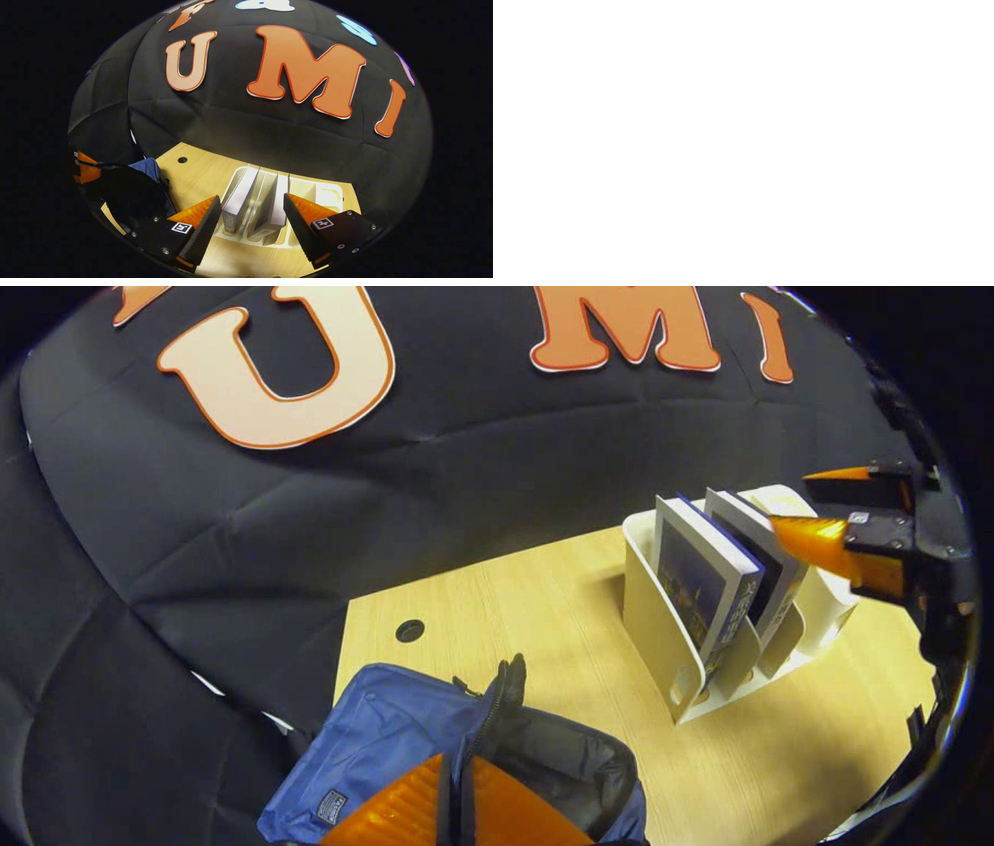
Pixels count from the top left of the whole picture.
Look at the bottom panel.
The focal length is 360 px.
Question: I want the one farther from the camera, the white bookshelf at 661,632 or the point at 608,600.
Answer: point at 608,600

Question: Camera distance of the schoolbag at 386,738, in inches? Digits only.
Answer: 13.1

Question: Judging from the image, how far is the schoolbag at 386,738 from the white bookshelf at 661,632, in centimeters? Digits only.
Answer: 36.0

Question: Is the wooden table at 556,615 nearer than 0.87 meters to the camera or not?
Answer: Yes.

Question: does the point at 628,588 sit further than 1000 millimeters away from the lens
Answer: No.

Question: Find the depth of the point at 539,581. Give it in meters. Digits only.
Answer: 0.661

